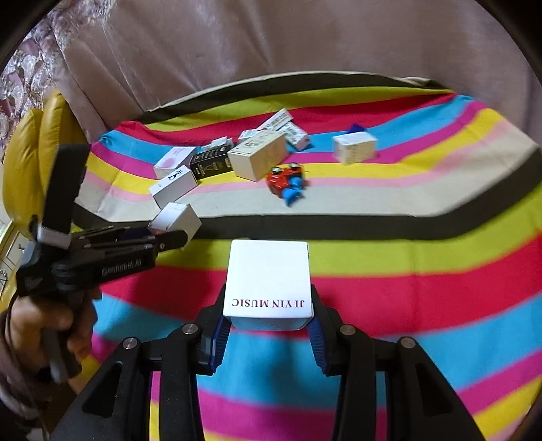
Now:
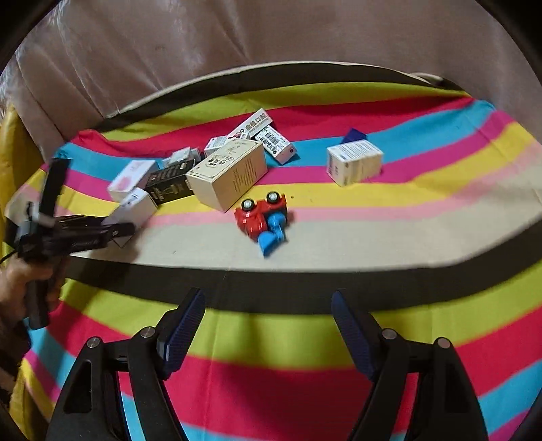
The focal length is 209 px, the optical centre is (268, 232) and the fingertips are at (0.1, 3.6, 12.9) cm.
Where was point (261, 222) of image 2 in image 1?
[285, 182]
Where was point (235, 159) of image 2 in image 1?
[266, 142]
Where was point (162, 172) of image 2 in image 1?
[205, 153]
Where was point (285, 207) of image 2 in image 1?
[303, 174]
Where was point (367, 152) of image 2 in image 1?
[364, 139]
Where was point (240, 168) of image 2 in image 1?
[269, 150]
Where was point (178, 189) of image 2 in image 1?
[218, 167]
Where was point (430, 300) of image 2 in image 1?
[413, 237]
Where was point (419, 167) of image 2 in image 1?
[407, 150]
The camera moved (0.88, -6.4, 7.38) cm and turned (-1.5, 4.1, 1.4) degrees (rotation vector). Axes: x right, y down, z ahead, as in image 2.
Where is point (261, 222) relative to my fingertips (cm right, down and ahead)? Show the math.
In image 1: (285, 182)
Lens distortion: small
With the camera's turn undone = (285, 182) rotated by (1.5, -4.1, -1.4) degrees = (269, 176)
Parallax in y = 176 - 222 = -46 px
Pixels from centre = 176 - 232 = -56 px
Depth = (focal length * move down - pixels from centre * move ahead) / parallax = (209 * (-6.4) - (-56) * 7.38) / (-46) = (-1337.6 - (-413.28)) / (-46) = -924.32 / (-46) = 20.1 cm
Right of the camera = (x - centre x) * depth / focal length = (261 - 268) * 20.1 / 209 = -0.7 cm
Down from the camera = (y - centre y) * depth / focal length = (222 - 232) * 20.1 / 209 = -1.0 cm
Offset = (right, down, depth) - fingertips = (-0.7, -1.0, 20.1) - (0.1, 3.6, 12.9) = (-0.8, -4.6, 7.2) cm
Would closing now pinch that exact spot? no
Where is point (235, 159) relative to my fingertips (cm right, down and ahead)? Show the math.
In image 1: (266, 142)
Lens distortion: too large to triangulate
Depth by eye: about 23.4 cm
Right of the camera: about -3.9 cm
Down from the camera: about -8.6 cm
Offset = (right, down, depth) - fingertips = (-3.9, -8.6, 23.4) - (0.1, 3.6, 12.9) = (-4.0, -12.2, 10.5) cm
Would closing now pinch that exact spot? no
